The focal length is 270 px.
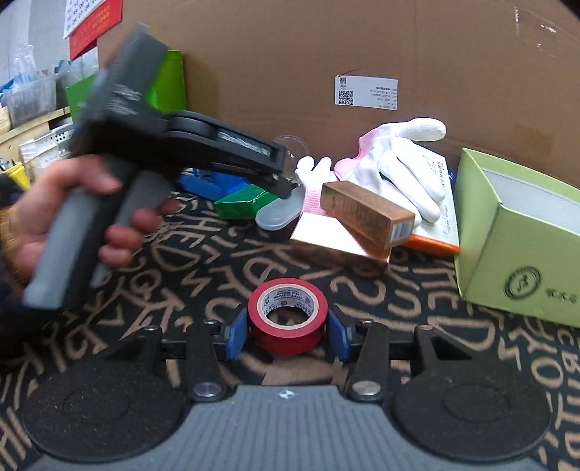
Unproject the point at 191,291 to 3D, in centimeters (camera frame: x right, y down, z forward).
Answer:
(-7.6, 3.6, 20.0)

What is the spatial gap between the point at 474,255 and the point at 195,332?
7.86 inches

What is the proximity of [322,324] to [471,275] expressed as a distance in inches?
5.43

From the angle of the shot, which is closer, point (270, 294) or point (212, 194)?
point (270, 294)

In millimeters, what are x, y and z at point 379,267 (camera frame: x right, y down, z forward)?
(74, 18, 211)

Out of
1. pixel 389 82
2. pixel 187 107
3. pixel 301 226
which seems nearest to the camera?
pixel 301 226

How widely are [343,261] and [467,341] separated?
0.394ft

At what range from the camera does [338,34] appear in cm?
25.4

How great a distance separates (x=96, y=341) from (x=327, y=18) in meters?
0.412

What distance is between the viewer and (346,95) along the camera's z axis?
301 mm

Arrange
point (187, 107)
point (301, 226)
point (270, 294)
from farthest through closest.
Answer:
point (187, 107)
point (301, 226)
point (270, 294)

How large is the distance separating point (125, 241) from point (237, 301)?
0.091 metres

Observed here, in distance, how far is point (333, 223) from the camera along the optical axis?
22.8 centimetres

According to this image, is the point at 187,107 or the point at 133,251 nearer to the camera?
the point at 133,251

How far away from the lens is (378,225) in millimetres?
187

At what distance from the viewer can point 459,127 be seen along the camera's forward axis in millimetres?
261

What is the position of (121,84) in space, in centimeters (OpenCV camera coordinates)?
(-9.5, -9.2, 11.1)

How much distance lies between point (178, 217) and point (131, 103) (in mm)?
185

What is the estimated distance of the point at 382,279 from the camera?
0.695 feet

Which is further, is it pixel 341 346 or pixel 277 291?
pixel 277 291

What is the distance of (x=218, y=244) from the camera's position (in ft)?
0.828

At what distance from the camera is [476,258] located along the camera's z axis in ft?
0.555

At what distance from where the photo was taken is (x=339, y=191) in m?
0.218
